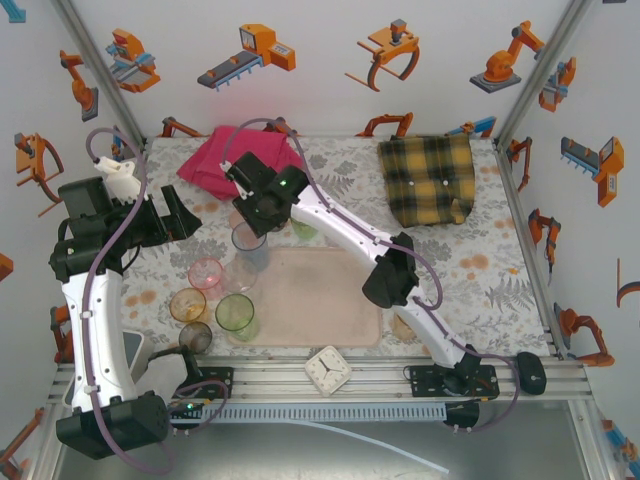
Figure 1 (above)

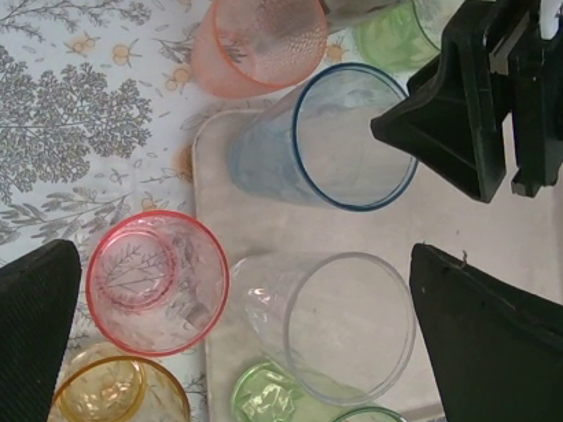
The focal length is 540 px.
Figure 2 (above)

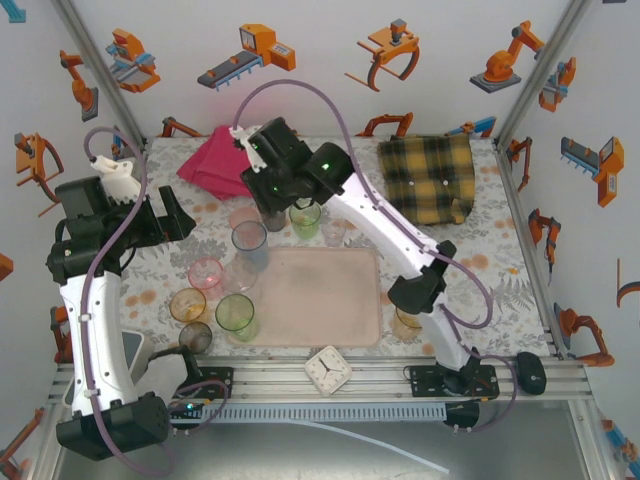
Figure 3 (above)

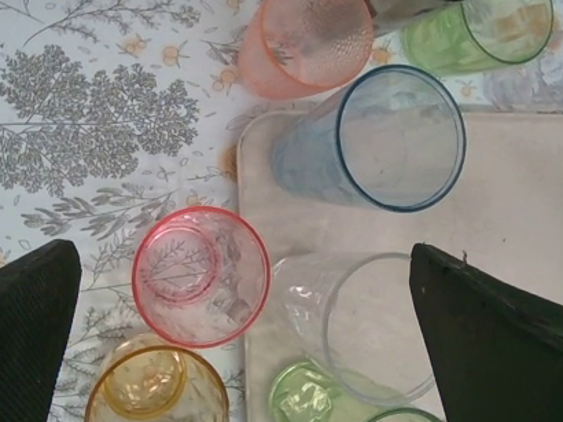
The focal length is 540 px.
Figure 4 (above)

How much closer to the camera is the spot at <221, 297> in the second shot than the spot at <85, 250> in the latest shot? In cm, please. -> 6 centimetres
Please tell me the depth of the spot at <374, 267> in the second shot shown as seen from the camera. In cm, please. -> 31 centimetres
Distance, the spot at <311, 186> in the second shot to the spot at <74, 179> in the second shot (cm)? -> 18 centimetres
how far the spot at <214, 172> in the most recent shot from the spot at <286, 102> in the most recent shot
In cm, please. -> 8 centimetres
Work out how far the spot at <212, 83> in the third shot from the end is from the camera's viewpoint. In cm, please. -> 37 centimetres
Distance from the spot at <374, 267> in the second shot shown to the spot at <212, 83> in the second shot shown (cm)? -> 17 centimetres
